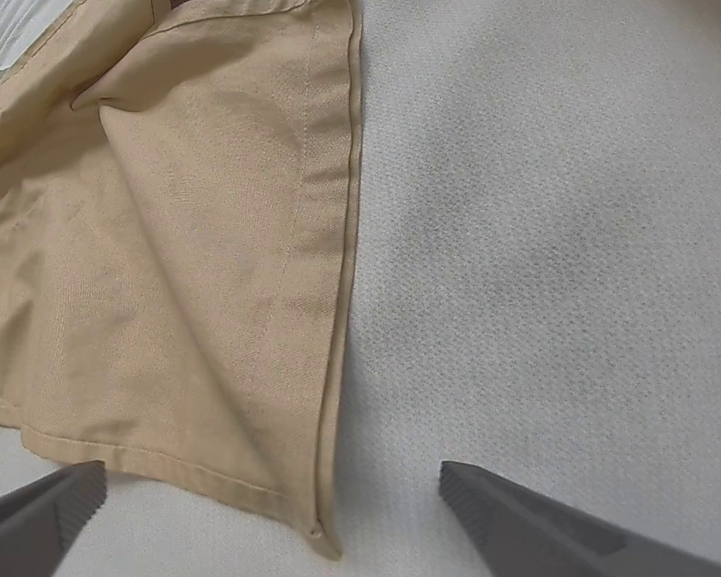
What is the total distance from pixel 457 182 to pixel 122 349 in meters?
0.161

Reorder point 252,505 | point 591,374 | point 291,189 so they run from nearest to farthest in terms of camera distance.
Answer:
point 591,374 < point 252,505 < point 291,189

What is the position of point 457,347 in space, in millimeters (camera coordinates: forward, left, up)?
(115, -30, -18)

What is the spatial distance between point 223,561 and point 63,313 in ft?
0.486

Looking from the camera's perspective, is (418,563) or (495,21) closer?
(418,563)

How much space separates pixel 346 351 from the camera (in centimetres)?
12.4

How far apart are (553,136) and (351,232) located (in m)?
0.076

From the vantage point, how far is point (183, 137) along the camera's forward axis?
0.524 feet

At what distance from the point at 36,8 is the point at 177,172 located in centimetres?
61.0

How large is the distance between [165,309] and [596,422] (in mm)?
168

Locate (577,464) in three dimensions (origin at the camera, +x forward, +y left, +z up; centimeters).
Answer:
(9.8, -6.5, -5.0)

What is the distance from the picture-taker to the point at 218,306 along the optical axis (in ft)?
0.424

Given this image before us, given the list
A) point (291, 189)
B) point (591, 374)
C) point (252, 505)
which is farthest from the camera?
point (291, 189)

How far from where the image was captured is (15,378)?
0.575 ft

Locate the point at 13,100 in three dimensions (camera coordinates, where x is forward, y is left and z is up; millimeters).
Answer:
(171, 238, 138)

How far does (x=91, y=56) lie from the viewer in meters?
0.161

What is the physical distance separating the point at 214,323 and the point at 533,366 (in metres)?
0.106

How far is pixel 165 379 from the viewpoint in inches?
5.69

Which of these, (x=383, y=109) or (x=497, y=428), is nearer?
(x=497, y=428)

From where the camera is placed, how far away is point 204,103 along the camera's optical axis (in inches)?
6.32

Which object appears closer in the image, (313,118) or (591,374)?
(591,374)

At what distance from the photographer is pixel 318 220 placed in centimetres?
13.7

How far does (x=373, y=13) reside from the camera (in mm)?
147
